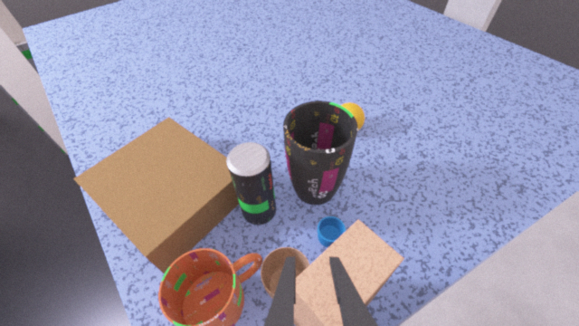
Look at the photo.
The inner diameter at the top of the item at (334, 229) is 35 millimetres.
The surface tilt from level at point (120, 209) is 0°.
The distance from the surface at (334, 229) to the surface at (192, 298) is 213 millimetres.
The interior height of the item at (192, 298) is 73 millimetres.
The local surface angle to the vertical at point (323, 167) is 1°.
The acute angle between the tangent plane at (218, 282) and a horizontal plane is 0°.
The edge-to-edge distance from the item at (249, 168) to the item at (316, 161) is 25 millimetres.
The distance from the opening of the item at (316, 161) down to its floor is 135 millimetres.
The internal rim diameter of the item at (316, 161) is 85 millimetres.
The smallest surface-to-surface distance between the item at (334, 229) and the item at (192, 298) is 86 millimetres.
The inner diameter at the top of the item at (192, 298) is 78 millimetres.
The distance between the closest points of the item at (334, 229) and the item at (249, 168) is 69 millimetres.
